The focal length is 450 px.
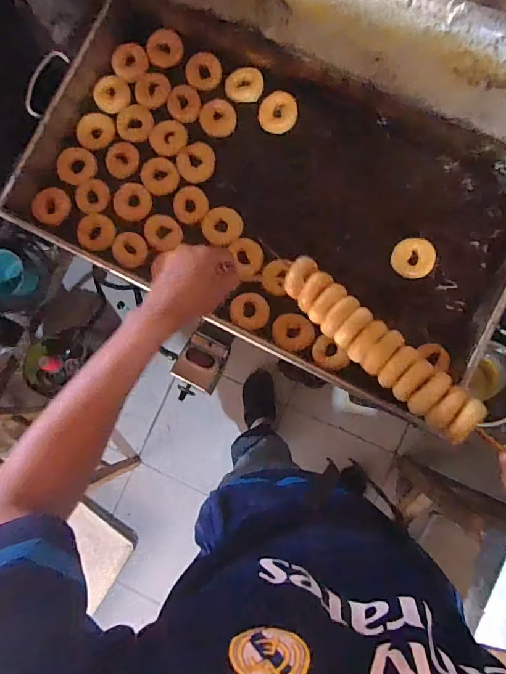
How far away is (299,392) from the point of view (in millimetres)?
1659

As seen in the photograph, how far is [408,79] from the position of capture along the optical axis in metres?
0.74

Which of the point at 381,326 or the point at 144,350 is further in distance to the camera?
the point at 381,326

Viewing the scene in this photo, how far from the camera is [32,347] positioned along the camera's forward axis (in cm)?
150.9

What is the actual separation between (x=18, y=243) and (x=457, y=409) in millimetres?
1331

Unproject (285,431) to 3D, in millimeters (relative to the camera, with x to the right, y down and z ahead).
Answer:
(122, 358, 1684)

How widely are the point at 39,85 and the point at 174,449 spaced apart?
1.19 metres

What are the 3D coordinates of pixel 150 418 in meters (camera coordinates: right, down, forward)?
(-0.371, 0.295, 1.609)

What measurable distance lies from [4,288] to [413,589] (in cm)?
140.7

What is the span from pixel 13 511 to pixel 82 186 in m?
0.64

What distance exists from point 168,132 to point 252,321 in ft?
1.30

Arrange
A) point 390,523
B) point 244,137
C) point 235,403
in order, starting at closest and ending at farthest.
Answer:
point 390,523 < point 244,137 < point 235,403

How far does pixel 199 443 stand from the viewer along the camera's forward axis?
161.7cm

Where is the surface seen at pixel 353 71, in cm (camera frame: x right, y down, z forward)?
(17.1, -45.1, 75.7)

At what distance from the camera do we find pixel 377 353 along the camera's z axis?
64.8 centimetres

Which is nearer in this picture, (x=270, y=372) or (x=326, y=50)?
(x=326, y=50)

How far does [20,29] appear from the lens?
1071mm

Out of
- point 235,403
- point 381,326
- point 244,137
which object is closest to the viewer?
point 381,326

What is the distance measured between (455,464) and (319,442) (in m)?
0.49

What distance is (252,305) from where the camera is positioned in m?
0.81

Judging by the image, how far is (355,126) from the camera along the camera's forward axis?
33.00 inches

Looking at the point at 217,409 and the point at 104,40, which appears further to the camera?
the point at 217,409

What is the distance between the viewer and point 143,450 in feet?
5.29
